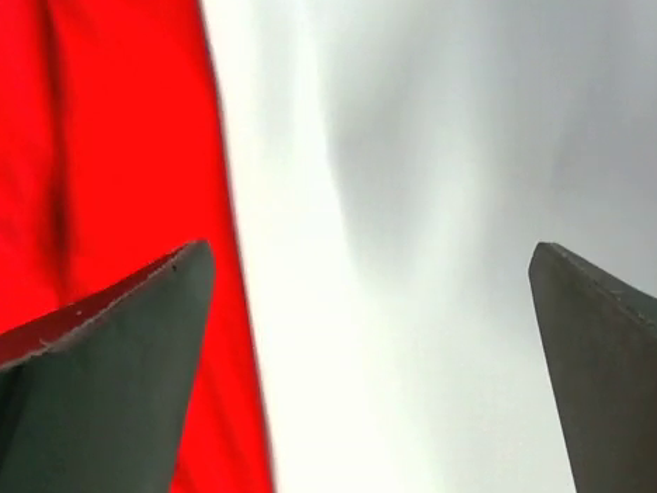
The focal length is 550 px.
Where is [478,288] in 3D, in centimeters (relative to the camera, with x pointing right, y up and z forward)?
(5.4, -1.5, 19.4)

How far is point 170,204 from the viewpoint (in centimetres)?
25.3

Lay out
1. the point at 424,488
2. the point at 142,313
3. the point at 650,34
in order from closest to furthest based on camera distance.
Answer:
the point at 142,313, the point at 650,34, the point at 424,488

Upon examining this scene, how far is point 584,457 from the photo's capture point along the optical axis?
107 mm

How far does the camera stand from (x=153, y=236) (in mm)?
262

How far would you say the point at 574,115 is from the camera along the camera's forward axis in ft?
0.556

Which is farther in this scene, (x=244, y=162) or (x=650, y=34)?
(x=244, y=162)

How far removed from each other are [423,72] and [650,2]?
0.248 ft

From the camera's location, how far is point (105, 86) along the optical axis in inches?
10.28

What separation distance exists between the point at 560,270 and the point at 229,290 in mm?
162

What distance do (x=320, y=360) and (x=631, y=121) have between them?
0.151m

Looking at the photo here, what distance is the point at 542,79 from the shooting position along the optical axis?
0.566ft

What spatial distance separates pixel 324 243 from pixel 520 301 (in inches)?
3.24

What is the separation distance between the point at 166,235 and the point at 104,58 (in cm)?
9.0

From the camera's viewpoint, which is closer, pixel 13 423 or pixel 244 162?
pixel 13 423

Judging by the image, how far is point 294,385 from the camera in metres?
0.242

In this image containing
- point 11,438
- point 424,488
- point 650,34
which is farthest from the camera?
point 424,488

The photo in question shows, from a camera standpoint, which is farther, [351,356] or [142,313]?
[351,356]

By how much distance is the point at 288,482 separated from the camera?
25.4 centimetres

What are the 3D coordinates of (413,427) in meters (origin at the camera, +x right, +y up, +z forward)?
(0.033, -0.074, 0.216)

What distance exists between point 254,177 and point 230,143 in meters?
0.019

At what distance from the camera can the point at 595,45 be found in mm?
163

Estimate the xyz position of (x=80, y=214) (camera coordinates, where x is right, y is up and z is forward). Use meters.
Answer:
(-0.133, 0.018, 0.287)
